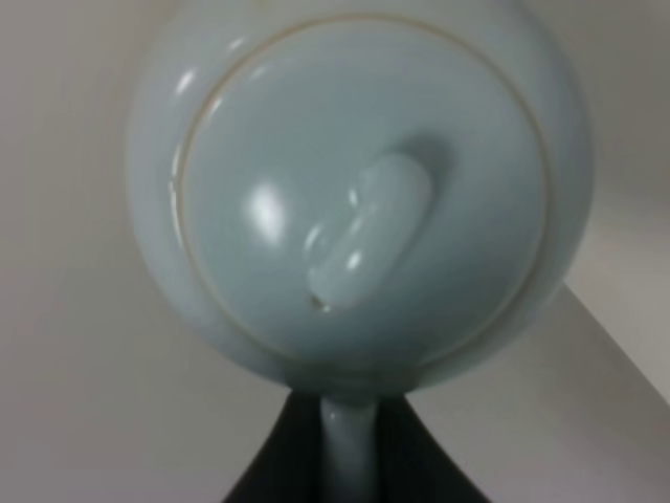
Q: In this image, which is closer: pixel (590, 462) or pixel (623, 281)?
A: pixel (623, 281)
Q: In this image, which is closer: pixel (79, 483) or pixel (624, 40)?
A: pixel (624, 40)
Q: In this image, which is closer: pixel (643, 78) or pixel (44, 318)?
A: pixel (643, 78)
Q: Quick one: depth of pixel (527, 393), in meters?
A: 0.285
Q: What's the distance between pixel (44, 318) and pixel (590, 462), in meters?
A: 0.254
